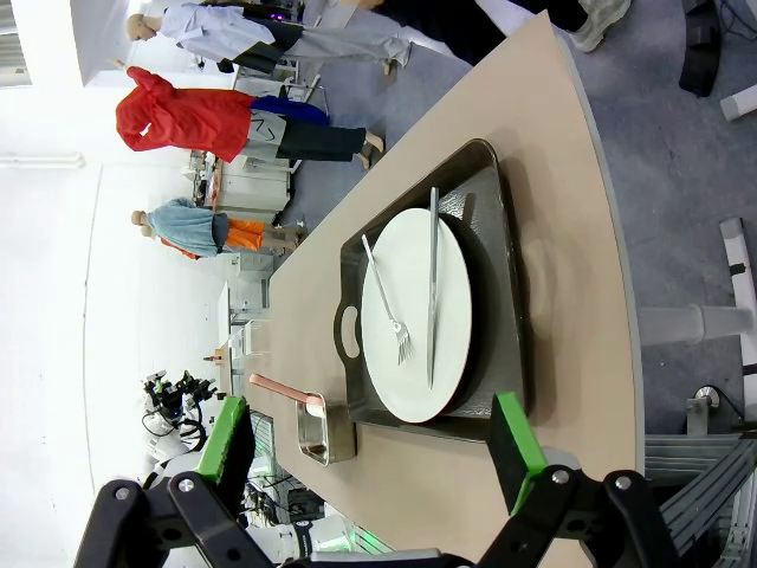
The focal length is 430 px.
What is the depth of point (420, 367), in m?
0.51
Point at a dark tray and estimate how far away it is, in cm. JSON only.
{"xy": [474, 204], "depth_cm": 44.0}
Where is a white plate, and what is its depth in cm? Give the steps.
Location: (403, 245)
Endpoints: (416, 210), (416, 421)
Apparent span = 421 − 210 = 211 px
Actual span ≈ 25.3 cm
Depth = focal length × actual span / apparent span = 430 × 25.3 / 211 = 51.6 cm
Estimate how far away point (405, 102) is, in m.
2.28
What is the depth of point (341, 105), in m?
3.20
